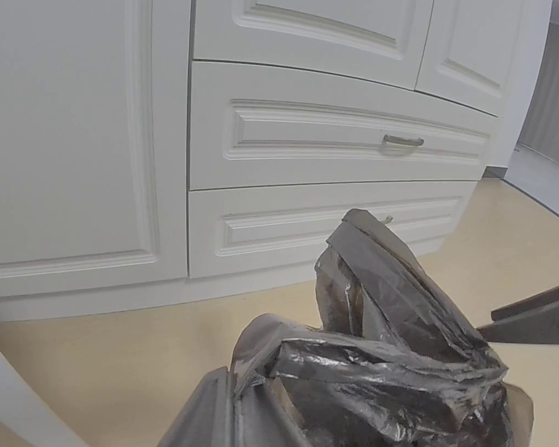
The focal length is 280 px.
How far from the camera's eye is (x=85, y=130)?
11.44 inches

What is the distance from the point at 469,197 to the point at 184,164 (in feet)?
2.62

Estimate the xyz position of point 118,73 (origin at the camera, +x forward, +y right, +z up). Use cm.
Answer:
(27.5, -18.3, 17.9)

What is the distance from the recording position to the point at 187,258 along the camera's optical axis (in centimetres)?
47.4

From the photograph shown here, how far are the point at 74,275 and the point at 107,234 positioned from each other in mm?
105

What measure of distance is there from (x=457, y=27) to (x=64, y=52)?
0.64 m

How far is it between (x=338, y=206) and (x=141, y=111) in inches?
15.27

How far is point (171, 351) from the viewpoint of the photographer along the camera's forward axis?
447 millimetres

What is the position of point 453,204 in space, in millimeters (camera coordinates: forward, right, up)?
(745, 489, 54)

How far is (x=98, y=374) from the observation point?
0.37 metres

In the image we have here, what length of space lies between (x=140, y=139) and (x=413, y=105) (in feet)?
1.54

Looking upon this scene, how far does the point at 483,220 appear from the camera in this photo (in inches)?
47.08

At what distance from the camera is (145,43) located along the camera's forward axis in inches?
10.63

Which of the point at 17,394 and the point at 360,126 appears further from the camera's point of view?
the point at 360,126

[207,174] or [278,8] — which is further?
[207,174]

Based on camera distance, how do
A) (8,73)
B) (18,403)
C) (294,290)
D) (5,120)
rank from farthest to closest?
(294,290)
(5,120)
(8,73)
(18,403)

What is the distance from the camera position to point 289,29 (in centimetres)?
33.3

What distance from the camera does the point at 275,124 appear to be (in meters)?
0.40

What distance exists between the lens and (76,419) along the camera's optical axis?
0.30 m

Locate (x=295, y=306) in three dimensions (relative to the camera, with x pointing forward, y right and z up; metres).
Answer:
(0.598, 0.036, -0.177)

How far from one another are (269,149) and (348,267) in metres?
0.26

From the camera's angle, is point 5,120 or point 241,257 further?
point 241,257

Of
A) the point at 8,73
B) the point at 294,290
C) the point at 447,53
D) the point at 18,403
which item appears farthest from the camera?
the point at 294,290
